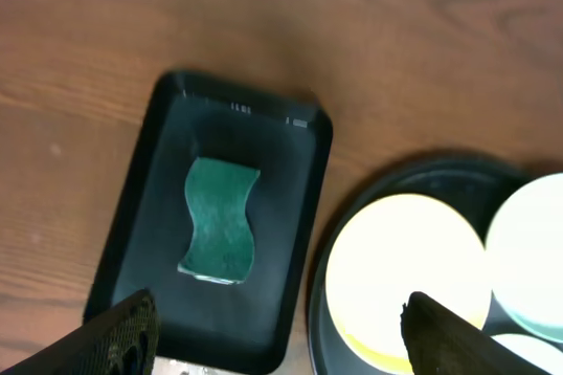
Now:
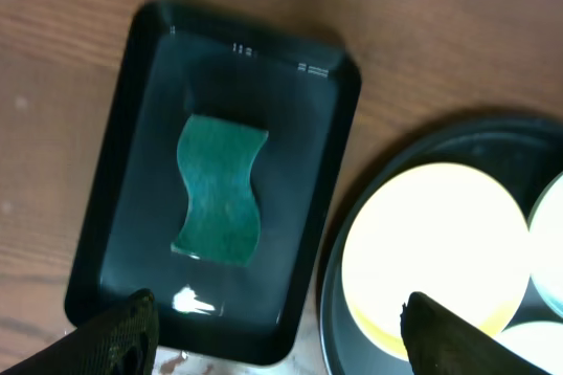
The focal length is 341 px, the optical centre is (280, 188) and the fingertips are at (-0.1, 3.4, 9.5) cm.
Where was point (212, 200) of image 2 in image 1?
[213, 227]
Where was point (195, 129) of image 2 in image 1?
[200, 168]
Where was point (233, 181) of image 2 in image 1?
[232, 211]
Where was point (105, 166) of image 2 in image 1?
[124, 199]
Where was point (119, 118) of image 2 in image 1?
[138, 161]
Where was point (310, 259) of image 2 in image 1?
[297, 278]
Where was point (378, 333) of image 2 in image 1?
[363, 349]
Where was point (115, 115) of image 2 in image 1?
[136, 160]
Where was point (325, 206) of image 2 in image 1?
[308, 231]
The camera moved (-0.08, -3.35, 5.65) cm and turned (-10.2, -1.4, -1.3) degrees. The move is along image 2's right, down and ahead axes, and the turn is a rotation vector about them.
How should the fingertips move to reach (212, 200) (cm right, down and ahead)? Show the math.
Same point in image 1: (213, 227)
Lens distortion: small
Without the rotation = (213, 227) rotated by (10.2, 1.4, 1.3) degrees = (222, 165)
Shift in y = 165 - 200 = -35 px
Pixels from centre = 165 - 188 = -23 px
Depth = (focal length * move down - pixels from centre * move ahead) / shift = (341 * (-3.35) - (-23) * 5.65) / (-35) = (-1142.35 - (-129.95)) / (-35) = -1012.4 / (-35) = 28.9 cm
Right of the camera = (x - centre x) * depth / focal length = (212 - 280) * 28.9 / 341 = -5.8 cm
Down from the camera = (y - centre y) * depth / focal length = (200 - 188) * 28.9 / 341 = 1.0 cm
From the fingertips = (right, down, depth) - fingertips = (-5.8, 1.0, 28.9) - (-0.1, 3.4, 9.5) = (-5.7, -2.4, 19.4) cm
Between the fingers? no
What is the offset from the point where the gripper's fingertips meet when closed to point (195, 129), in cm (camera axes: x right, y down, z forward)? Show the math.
Same point in image 1: (200, 168)
Lens distortion: small
Without the rotation = (200, 168) rotated by (10.2, 1.4, 1.3) degrees = (208, 104)
Shift in y = 104 - 129 = -25 px
Pixels from centre = 104 - 188 = -84 px
Depth = (focal length * move down - pixels from centre * move ahead) / shift = (341 * (-3.35) - (-84) * 5.65) / (-25) = (-1142.35 - (-474.6)) / (-25) = -667.75 / (-25) = 26.7 cm
Right of the camera = (x - centre x) * depth / focal length = (195 - 280) * 26.7 / 341 = -6.7 cm
Down from the camera = (y - centre y) * depth / focal length = (129 - 188) * 26.7 / 341 = -4.6 cm
From the fingertips = (right, down, depth) - fingertips = (-6.7, -4.6, 26.7) - (-0.1, 3.4, 9.5) = (-6.6, -8.0, 17.2) cm
Between the fingers? no
